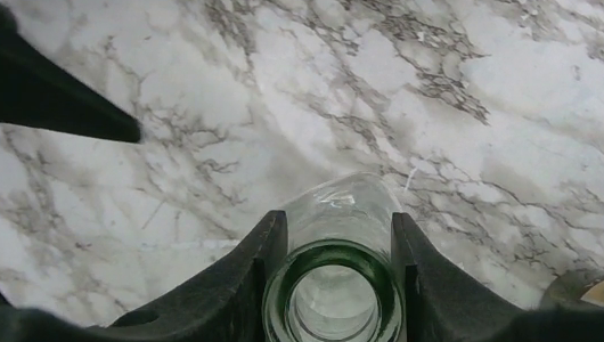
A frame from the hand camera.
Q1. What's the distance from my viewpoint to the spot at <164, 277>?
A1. 0.422 m

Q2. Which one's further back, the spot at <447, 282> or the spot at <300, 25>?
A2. the spot at <300, 25>

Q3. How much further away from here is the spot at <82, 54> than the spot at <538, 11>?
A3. 0.086 m

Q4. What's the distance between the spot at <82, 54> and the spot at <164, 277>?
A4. 0.216 m

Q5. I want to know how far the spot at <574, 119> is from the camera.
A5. 0.365 m

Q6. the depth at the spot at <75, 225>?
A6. 0.446 m

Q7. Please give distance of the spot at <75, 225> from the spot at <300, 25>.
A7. 0.256 m

